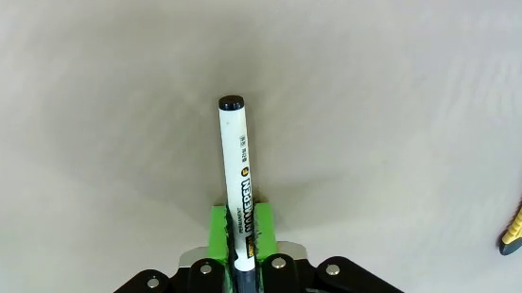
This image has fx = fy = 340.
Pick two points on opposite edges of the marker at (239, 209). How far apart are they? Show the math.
Actual span ≈ 1.1 cm
Edges: (228, 210), (253, 208)
Span in the image = √((253 - 228)² + (210 - 208)²) = 25 px
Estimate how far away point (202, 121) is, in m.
0.139
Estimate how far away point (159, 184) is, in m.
0.152
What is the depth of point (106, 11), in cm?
12.1
